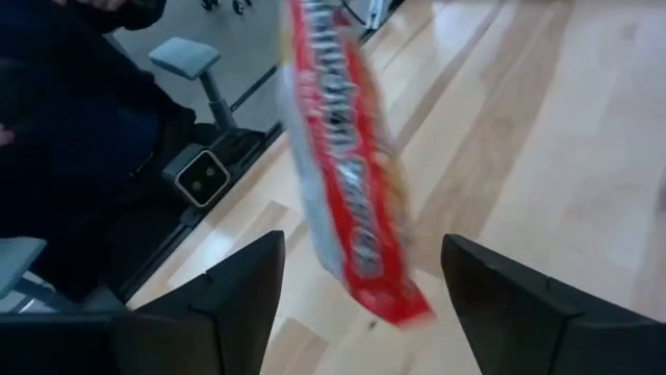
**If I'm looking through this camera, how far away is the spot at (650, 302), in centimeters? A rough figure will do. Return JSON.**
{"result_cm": 19}

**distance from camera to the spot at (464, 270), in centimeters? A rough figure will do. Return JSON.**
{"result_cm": 9}

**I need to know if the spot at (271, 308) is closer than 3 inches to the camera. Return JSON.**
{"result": false}

